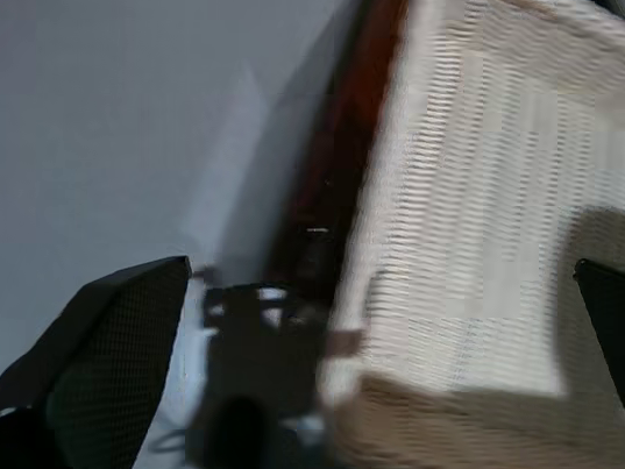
- Tell me the distance between the camera and pixel (577, 414). Use cm.
- About 31.6 centimetres
- Between pixel (519, 322) and pixel (112, 410), what's closest to the camera?
- Pixel (112, 410)
- Find the distance between pixel (481, 210) and the camera. Use cm.
- About 31.3 centimetres
- How do pixel (622, 92) and pixel (85, 340) compare, which is closer to the camera?
- Pixel (85, 340)
